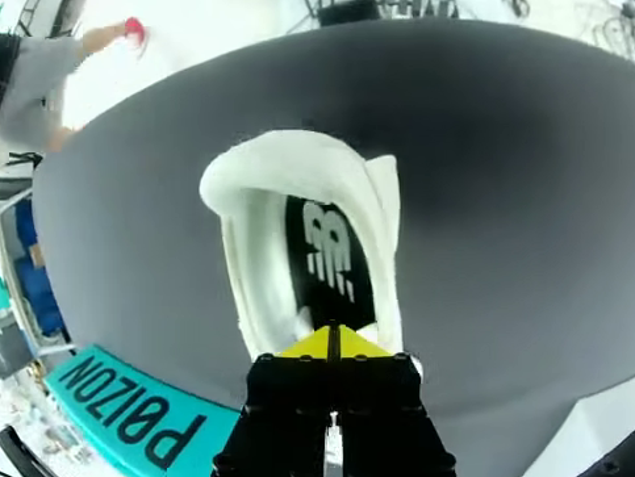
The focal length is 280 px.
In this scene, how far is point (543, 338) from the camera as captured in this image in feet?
0.57

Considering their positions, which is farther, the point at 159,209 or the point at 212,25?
the point at 212,25

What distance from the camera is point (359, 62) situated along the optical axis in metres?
0.17

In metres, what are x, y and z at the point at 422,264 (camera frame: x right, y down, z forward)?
(0.076, 0.020, 0.191)

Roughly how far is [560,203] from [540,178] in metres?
0.03

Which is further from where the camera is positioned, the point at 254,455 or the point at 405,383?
the point at 405,383

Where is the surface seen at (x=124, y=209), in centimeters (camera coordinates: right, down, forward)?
(-22.7, -3.0, 26.7)

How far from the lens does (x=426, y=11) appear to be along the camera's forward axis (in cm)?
59.1

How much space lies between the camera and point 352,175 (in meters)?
0.11

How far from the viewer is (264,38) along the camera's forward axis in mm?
884

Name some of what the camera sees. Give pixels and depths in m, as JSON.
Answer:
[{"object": "dark insole", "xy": [329, 255], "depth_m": 0.159}]

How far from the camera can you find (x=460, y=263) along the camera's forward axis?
0.598 ft

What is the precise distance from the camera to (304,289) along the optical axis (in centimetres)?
16.7

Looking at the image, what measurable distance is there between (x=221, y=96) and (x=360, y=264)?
175 millimetres

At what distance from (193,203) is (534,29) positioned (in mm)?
327

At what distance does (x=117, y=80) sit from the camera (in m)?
1.14

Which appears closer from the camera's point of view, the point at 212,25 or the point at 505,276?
the point at 505,276

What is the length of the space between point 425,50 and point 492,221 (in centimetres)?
13.1
